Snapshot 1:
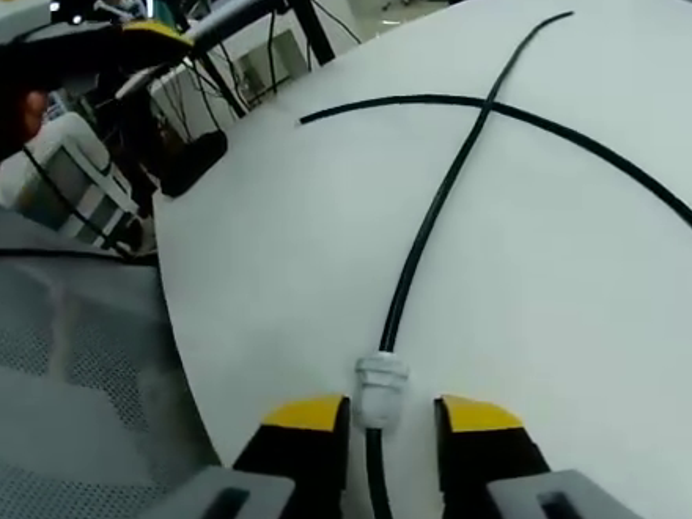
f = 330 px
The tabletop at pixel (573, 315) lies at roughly 5 inches from the camera.
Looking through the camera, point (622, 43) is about 9 inches away.
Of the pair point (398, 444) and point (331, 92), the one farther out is point (331, 92).
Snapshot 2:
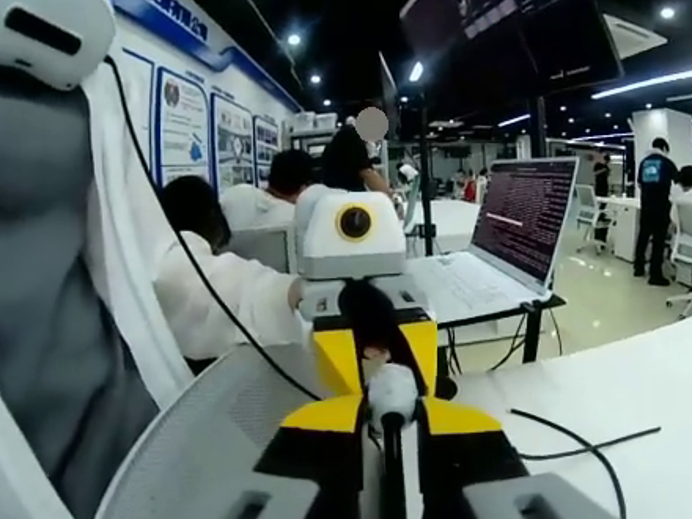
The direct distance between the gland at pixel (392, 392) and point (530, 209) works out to 23 inches.
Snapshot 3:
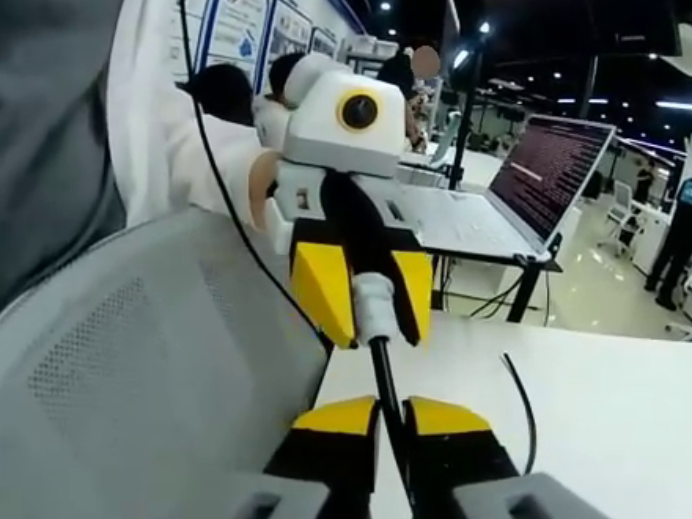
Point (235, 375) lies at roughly 11 inches from the camera.
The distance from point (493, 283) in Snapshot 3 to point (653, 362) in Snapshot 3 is 67 inches.
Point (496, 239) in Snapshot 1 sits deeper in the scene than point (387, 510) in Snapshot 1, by 2 inches.
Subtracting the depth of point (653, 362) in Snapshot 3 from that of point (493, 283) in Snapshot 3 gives 65 inches.
